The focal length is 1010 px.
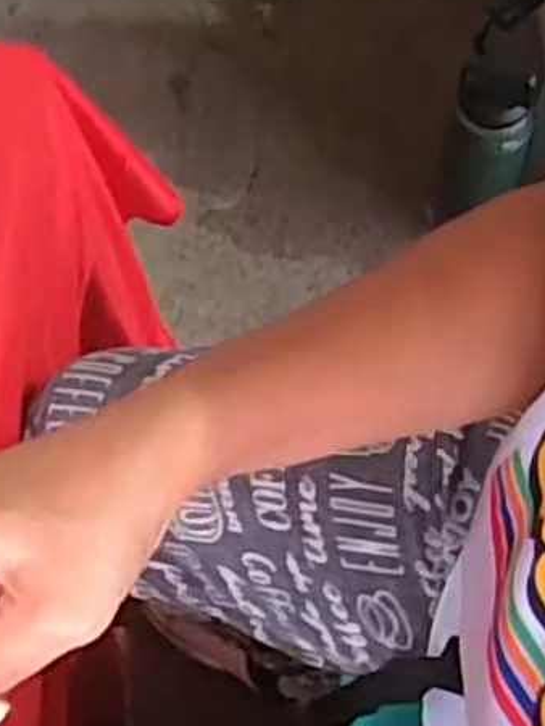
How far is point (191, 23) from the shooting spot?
1.324 metres

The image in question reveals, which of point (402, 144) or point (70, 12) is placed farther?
point (70, 12)

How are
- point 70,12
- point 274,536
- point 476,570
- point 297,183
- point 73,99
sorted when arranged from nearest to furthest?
1. point 476,570
2. point 274,536
3. point 73,99
4. point 297,183
5. point 70,12

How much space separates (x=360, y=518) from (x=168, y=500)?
9.28 inches

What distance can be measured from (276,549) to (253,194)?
0.719 metres

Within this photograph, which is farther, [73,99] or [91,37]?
[91,37]

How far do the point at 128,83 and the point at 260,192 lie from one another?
9.05 inches

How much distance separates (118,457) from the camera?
320 mm

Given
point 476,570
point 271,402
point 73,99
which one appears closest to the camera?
point 271,402

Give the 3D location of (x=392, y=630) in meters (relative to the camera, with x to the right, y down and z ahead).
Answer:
(0.066, 0.144, 0.554)

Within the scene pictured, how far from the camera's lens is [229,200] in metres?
1.218

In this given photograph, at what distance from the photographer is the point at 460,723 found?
0.431m

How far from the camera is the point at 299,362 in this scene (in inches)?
13.83

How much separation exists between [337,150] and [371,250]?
13.6 centimetres

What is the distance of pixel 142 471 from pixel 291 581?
0.875 feet

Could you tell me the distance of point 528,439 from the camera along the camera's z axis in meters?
0.370

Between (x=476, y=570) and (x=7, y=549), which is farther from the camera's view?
(x=476, y=570)

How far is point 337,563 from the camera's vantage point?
55.3 centimetres

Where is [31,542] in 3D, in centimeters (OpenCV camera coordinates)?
(-7.0, 5.3, 31.2)

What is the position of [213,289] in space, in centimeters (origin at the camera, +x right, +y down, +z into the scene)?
(-6.6, -8.5, 117.6)

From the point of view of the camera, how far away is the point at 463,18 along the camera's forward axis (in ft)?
4.076

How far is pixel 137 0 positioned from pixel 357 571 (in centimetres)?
100.3

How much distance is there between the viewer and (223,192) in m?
1.221
